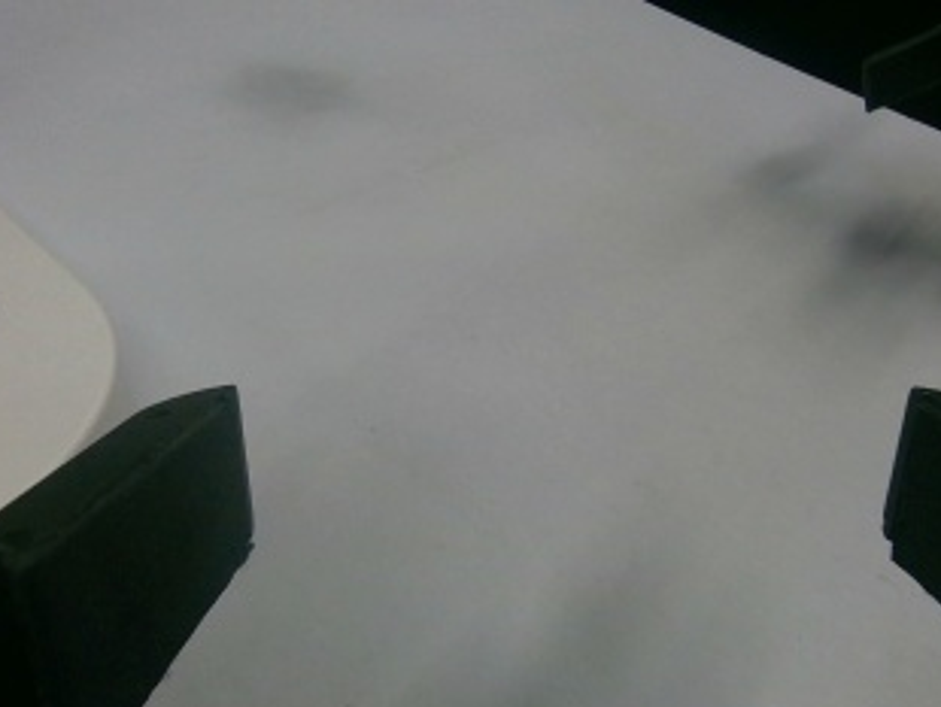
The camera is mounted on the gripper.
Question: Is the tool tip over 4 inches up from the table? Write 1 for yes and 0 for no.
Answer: 0.

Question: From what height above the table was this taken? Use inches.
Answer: 5.9 inches.

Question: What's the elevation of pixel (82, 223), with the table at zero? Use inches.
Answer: 0.0 inches.

